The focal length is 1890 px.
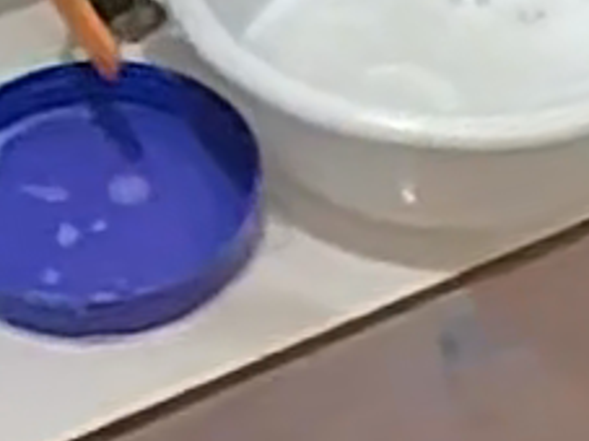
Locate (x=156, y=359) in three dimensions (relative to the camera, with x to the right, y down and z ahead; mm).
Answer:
(-47, 48, 653)

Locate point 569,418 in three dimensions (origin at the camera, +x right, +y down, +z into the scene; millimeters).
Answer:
(116, 84, 820)

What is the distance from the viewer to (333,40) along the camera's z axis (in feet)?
2.484

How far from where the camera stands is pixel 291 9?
2.485 ft

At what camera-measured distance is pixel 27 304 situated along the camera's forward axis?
65.1 cm

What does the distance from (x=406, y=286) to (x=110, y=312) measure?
105mm

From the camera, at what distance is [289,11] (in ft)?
2.482

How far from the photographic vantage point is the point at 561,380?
0.806 metres

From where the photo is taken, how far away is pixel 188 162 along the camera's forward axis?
2.326 ft

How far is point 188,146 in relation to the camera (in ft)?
2.330

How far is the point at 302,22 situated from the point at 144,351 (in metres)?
0.170

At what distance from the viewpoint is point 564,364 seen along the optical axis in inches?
31.50

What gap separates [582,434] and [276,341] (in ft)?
0.721

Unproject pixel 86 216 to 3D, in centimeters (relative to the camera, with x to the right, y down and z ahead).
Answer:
(-7.6, -0.1, 69.2)

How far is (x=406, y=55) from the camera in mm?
761
